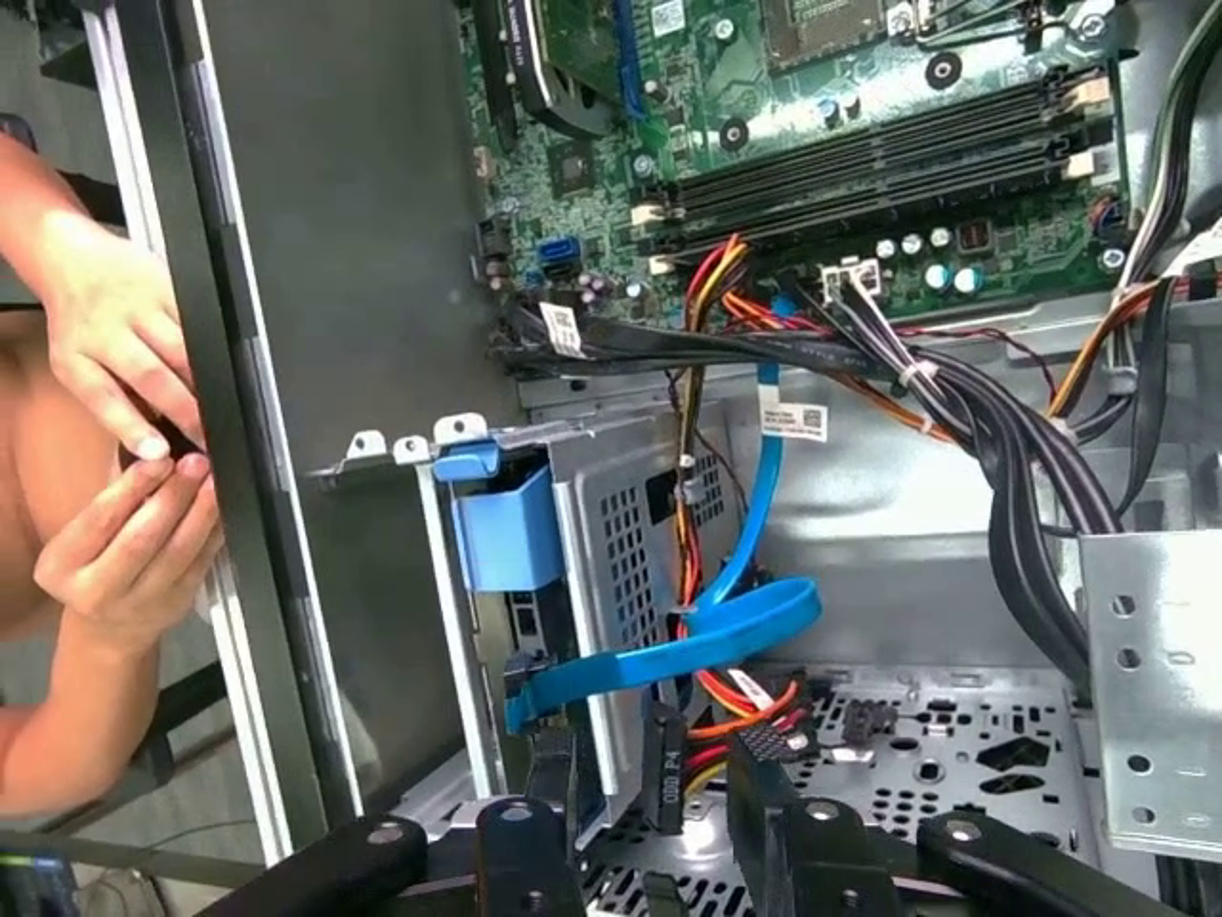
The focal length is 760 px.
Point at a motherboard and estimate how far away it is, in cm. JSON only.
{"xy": [923, 148], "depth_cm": 25.7}
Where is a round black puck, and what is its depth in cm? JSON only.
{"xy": [944, 71], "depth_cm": 25.6}
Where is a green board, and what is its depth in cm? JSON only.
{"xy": [562, 186], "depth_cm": 32.7}
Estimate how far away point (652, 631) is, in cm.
24.2
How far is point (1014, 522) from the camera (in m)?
0.182
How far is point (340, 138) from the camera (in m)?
0.261
